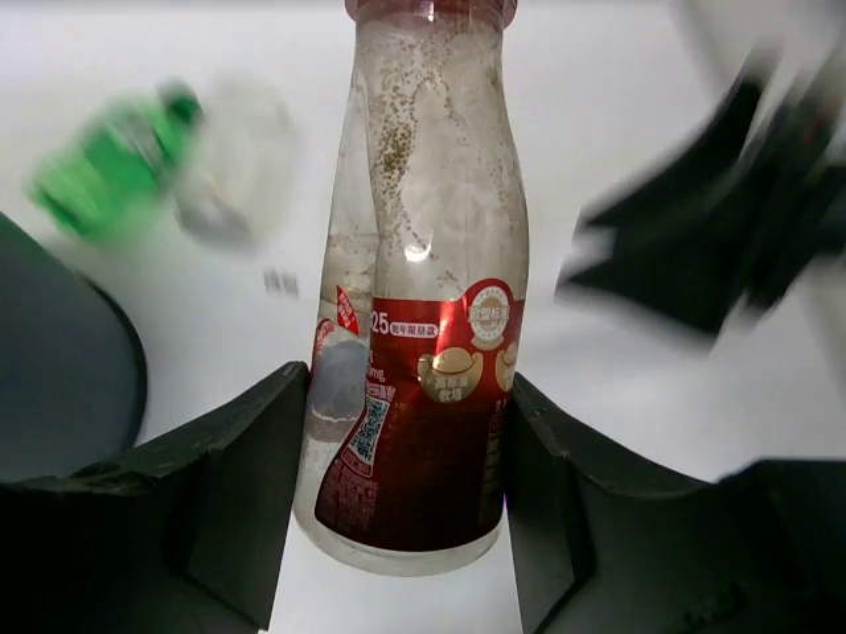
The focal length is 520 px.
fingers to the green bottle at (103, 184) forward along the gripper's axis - 26 centimetres
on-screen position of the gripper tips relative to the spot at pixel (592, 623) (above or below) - above
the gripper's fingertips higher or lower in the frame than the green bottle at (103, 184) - lower
